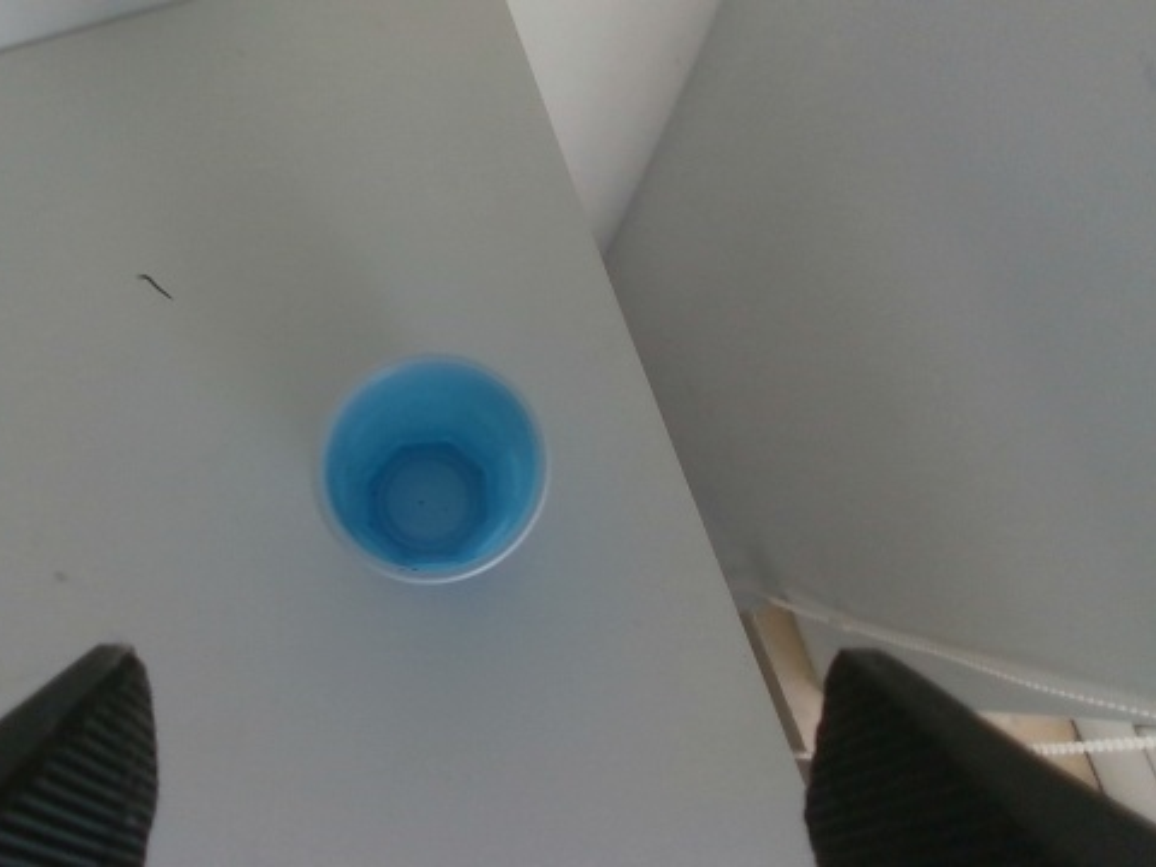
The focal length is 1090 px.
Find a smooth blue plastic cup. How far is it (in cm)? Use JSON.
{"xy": [432, 456], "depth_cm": 41.4}
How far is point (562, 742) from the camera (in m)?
0.392
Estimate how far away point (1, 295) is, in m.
0.429
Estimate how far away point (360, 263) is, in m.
0.433
